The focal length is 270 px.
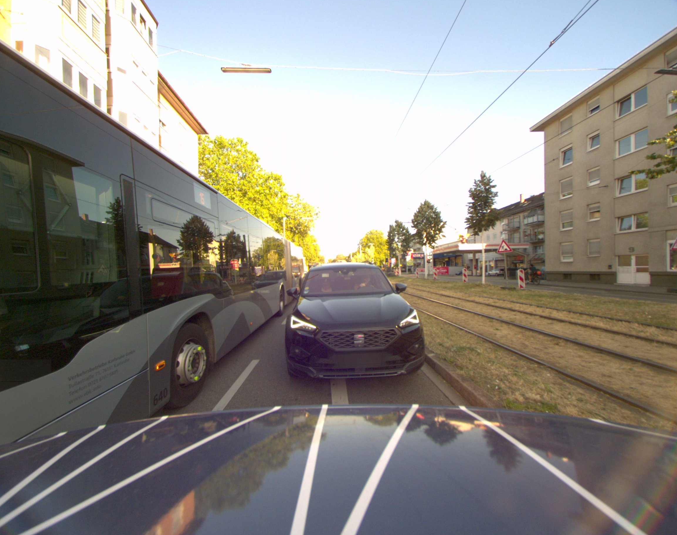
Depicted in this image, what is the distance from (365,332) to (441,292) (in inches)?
575

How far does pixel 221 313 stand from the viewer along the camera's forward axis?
156 inches

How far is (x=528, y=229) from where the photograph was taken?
161 feet

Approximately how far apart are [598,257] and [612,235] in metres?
1.82

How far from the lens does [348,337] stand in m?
2.94

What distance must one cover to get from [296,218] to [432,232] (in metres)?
30.6

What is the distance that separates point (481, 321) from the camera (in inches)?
310

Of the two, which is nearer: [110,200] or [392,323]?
[110,200]

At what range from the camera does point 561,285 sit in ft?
69.0

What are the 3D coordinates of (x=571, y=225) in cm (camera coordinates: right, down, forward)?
(1939, -350, 2346)

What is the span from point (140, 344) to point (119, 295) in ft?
1.61

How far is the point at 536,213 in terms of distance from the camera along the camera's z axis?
45.3 m

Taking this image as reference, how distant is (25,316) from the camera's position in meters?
1.38

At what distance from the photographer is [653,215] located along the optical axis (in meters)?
17.8

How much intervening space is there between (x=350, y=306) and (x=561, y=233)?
91.6 feet

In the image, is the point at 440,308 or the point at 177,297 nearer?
the point at 177,297

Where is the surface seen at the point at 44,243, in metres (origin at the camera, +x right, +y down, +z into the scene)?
(-1.81, -0.15, 1.55)

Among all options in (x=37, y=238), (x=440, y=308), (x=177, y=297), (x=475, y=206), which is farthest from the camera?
(x=475, y=206)

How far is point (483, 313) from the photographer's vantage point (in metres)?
9.52

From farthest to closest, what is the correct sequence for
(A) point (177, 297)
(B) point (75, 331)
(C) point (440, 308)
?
1. (C) point (440, 308)
2. (A) point (177, 297)
3. (B) point (75, 331)

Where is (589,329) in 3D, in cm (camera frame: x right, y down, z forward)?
(610, 152, 683)

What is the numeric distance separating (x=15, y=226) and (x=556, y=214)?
31.7 meters

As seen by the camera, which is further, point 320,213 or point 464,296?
point 320,213
